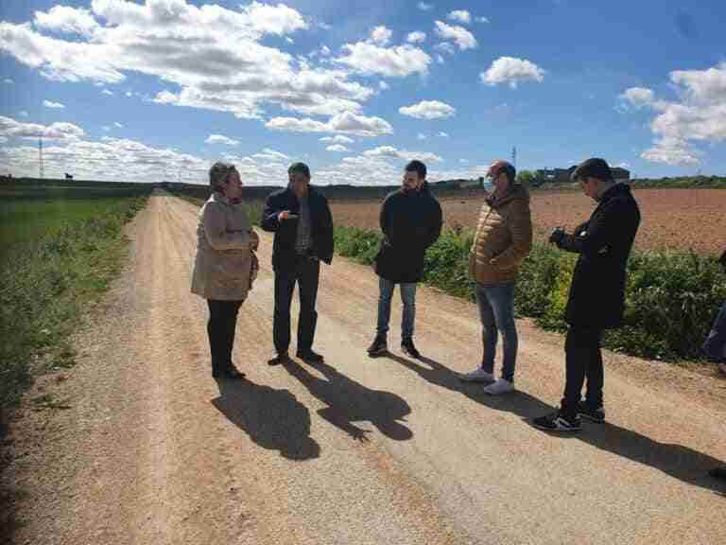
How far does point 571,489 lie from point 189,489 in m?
2.45

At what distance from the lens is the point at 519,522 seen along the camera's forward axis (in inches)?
120

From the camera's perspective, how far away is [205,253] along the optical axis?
16.6 ft

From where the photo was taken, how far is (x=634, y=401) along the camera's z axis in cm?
494

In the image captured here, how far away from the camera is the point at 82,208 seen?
42.3m

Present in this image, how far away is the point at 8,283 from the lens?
27.2 ft

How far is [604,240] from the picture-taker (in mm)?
3822

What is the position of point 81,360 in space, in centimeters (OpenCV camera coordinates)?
(-312, 98, 582)

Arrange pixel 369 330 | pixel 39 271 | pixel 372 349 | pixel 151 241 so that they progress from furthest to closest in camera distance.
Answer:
pixel 151 241
pixel 39 271
pixel 369 330
pixel 372 349

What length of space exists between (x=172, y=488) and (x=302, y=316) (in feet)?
9.40

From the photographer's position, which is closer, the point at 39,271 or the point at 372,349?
the point at 372,349

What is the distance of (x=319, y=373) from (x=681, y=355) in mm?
4352

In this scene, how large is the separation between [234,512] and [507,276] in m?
3.04

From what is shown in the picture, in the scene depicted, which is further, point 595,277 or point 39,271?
point 39,271

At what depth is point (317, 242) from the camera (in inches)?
228

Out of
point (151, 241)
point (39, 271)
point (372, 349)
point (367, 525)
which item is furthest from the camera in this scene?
point (151, 241)

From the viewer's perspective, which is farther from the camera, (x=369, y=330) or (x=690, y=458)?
(x=369, y=330)

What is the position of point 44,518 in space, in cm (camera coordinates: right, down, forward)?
(-186, 143, 306)

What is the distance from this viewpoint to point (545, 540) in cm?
289

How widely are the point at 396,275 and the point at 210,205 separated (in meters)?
2.22

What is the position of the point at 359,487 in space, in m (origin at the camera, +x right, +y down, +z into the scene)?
(-0.02, 1.39, 3.38)

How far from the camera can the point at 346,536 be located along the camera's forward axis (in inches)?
114

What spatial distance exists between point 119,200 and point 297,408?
71.7 meters
